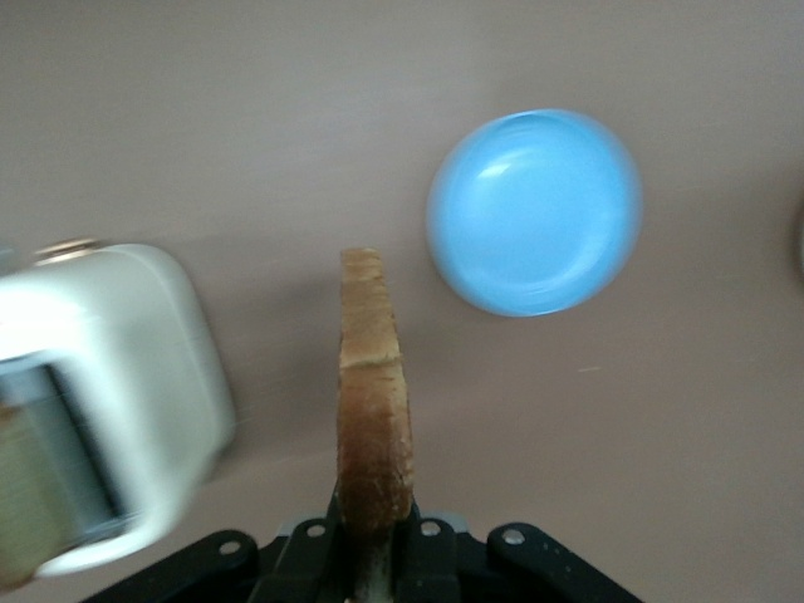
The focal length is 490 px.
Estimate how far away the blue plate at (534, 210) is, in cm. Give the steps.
Physical size ≈ 19.8 cm
Edges: (533, 111), (533, 314)
Size in pixels = 314 - 111 = 203 px
Depth = focal length * physical size / size in pixels = 490 * 19.8 / 203 = 47.8 cm
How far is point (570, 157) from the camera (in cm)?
47.6
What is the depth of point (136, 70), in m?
0.43
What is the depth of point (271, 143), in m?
0.45
